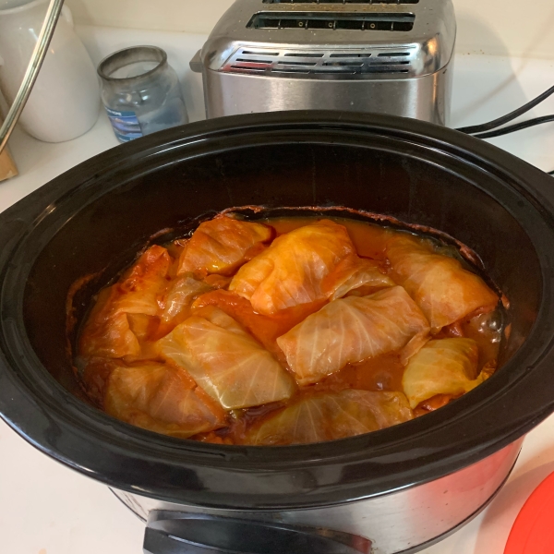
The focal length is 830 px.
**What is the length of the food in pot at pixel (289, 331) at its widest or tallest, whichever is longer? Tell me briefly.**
Looks like 29.1 cm.

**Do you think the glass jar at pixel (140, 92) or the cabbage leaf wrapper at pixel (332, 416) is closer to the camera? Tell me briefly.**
Pretty sure it's the cabbage leaf wrapper.

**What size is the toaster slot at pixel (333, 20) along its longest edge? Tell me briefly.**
I'd put the toaster slot at pixel (333, 20) at 12.8 cm.

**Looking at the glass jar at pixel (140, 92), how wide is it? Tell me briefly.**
Roughly 8.2 cm.

